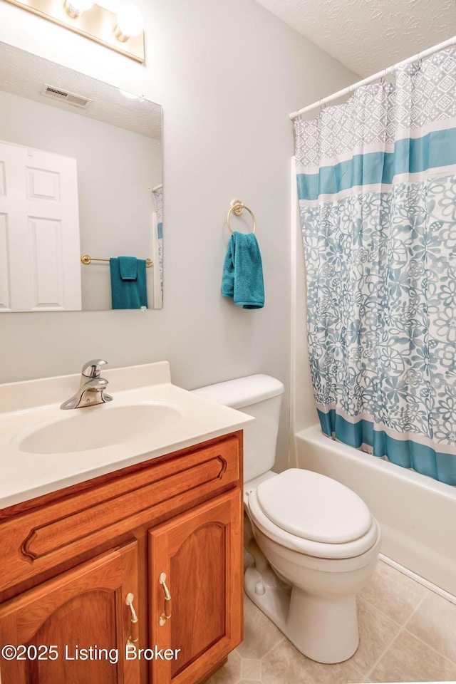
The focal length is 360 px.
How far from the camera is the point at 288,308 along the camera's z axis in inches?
73.9

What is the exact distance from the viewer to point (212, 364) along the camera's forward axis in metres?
1.57

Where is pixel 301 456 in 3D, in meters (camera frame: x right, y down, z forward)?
(0.38, 0.60, 1.90)

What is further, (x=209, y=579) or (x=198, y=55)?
(x=198, y=55)

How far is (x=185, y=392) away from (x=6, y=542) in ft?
2.29

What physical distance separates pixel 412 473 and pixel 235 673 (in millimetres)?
986

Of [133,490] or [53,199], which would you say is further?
[53,199]

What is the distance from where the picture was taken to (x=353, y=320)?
65.7 inches

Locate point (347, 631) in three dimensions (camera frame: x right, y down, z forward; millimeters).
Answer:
(389, 943, 1180)

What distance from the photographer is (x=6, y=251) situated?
1.06 m

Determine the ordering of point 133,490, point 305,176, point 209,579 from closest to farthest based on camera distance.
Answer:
1. point 133,490
2. point 209,579
3. point 305,176

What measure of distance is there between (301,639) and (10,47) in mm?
2032

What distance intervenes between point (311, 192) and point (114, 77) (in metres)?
0.99

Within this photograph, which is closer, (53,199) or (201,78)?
(53,199)

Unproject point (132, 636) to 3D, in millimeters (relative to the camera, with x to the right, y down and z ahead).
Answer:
(-217, 668, 821)

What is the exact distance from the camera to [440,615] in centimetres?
132

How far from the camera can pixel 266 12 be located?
163 cm

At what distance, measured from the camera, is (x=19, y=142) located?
106 centimetres

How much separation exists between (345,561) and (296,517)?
0.18 metres

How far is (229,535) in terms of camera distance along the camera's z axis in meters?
1.01

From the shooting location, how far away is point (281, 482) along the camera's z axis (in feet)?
4.48

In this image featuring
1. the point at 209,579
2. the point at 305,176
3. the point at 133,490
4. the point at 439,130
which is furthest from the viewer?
the point at 305,176

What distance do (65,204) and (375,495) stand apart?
168cm
